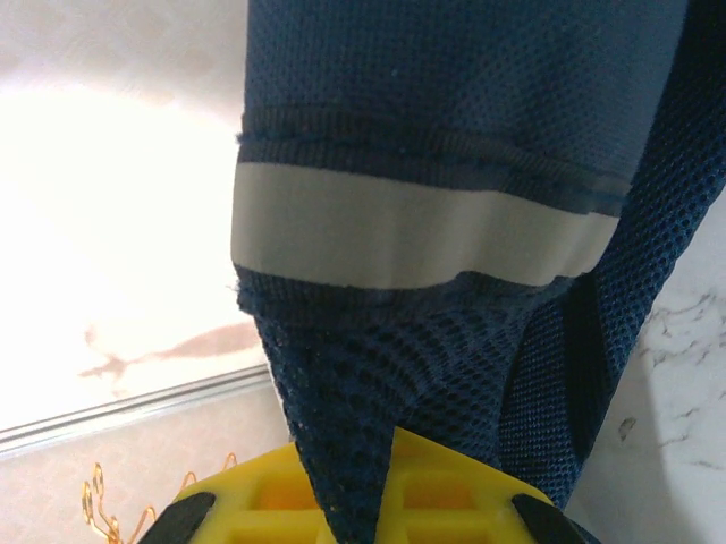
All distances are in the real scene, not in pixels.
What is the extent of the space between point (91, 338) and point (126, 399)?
253 millimetres

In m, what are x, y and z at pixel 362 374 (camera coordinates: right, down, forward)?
(0.000, 0.014, 0.063)

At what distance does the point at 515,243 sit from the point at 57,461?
0.96m

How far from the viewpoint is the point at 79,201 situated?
44.2 cm

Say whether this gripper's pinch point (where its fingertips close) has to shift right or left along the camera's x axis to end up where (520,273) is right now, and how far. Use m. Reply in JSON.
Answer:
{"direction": "right", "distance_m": 0.026}

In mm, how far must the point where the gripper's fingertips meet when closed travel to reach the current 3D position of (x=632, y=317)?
113

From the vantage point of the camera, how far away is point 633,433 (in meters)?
0.21

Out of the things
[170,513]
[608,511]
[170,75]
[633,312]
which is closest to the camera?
[170,513]

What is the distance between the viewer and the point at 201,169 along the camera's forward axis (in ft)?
1.56

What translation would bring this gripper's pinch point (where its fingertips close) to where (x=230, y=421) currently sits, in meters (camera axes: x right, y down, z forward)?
(-0.268, 0.259, 0.808)

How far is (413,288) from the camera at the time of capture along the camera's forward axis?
6.4 cm

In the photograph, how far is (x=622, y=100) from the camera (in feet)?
0.24

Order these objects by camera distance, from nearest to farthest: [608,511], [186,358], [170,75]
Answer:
[608,511] → [170,75] → [186,358]

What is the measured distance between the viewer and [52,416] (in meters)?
0.77

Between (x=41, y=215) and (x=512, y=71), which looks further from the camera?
(x=41, y=215)

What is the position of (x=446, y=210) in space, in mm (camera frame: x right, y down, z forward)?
(12, -9, 62)

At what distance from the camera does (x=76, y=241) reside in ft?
1.58

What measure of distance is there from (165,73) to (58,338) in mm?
421

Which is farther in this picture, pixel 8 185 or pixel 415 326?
pixel 8 185

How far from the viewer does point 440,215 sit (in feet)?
0.20

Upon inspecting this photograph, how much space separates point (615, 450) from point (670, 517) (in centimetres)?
3.3

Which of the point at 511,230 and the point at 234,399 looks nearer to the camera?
the point at 511,230

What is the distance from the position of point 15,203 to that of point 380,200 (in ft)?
1.60

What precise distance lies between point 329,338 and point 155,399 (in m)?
0.92

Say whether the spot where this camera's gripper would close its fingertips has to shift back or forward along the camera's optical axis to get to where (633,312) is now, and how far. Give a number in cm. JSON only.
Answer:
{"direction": "forward", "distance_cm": 6.1}

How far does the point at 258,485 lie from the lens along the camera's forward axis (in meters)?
0.07

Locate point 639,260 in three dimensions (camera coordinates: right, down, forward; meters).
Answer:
(0.094, -0.005, 0.151)
